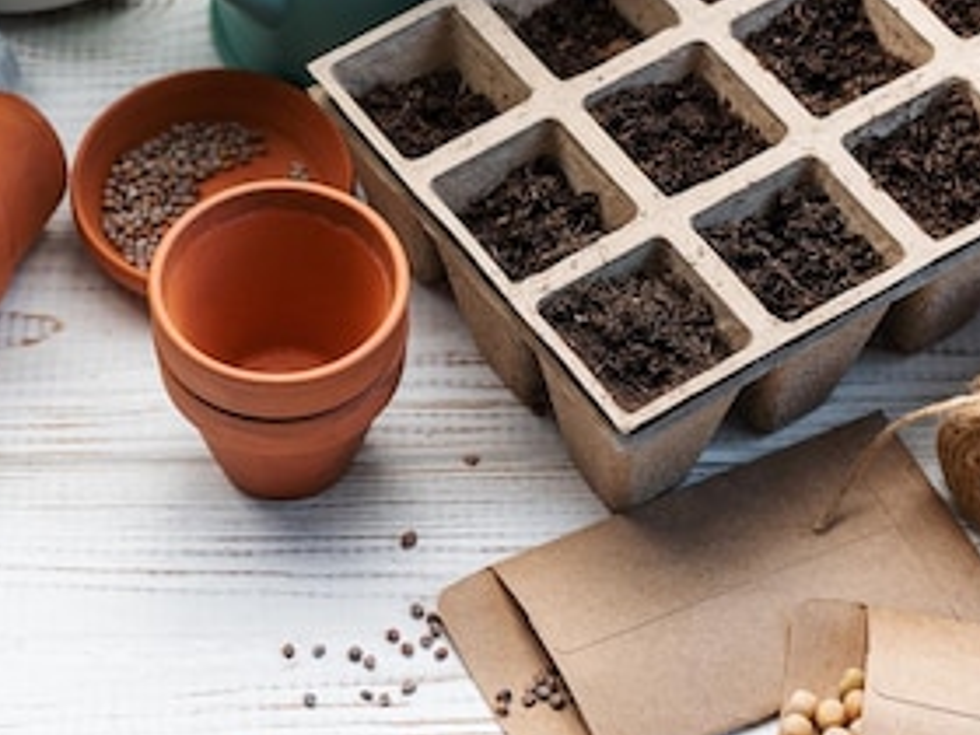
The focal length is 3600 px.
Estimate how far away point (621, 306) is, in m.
1.034
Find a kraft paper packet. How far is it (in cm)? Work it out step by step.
Position in the image: (705, 600)
Opposite edges: (488, 691), (943, 502)
Size in pixels = sqrt((943 - 488)^2 + (691 - 502)^2) = 493 px
Physical size ≈ 14.4 cm
Depth = focal length * physical size / size in pixels = 3600 * 14.4 / 493 = 105.2 cm
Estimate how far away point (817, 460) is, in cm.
107.0
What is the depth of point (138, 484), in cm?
109.7
